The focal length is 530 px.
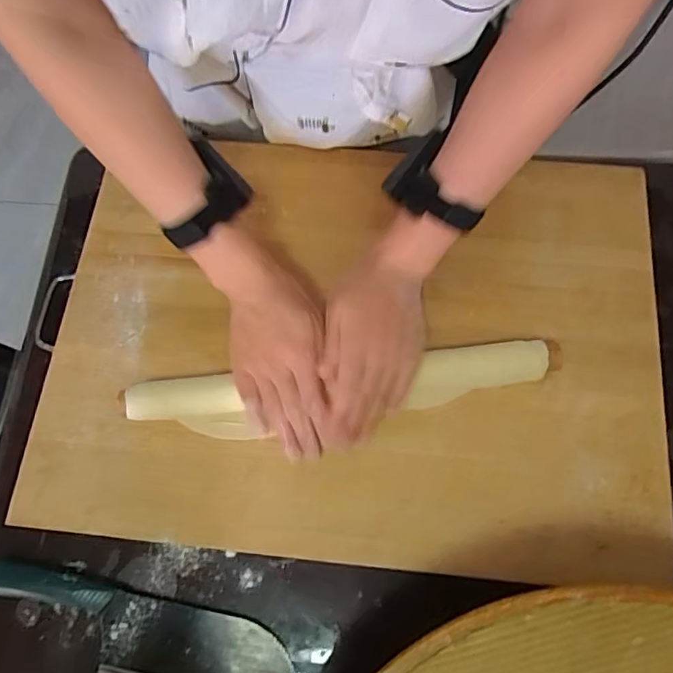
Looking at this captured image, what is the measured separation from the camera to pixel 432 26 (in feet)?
0.929

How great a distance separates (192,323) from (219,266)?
9.9 centimetres

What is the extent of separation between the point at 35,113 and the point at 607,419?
1.791m

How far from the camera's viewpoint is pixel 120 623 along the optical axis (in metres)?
0.448

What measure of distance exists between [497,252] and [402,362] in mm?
172

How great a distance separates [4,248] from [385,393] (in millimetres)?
1534

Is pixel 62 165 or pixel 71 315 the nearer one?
pixel 71 315

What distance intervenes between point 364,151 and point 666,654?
0.491 m

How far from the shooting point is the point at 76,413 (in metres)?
0.494

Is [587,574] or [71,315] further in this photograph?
[71,315]

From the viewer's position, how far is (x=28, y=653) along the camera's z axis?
45.4cm

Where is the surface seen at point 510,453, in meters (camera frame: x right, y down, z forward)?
(0.154, 0.104, 0.467)

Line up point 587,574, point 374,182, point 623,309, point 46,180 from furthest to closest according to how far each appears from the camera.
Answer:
1. point 46,180
2. point 374,182
3. point 623,309
4. point 587,574

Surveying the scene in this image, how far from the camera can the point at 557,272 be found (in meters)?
0.518

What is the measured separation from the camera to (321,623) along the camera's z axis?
44.5 cm

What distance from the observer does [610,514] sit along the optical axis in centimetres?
44.4

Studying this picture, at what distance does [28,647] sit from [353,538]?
0.295m

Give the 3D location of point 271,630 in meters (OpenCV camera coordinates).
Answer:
(-0.055, 0.249, 0.447)

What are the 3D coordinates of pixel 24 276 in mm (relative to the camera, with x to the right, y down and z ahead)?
(-918, -176, 1580)

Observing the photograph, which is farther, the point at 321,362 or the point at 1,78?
the point at 1,78

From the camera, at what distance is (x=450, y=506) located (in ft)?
1.491

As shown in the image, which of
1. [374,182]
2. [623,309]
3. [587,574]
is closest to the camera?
[587,574]

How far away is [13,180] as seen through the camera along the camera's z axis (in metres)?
1.582
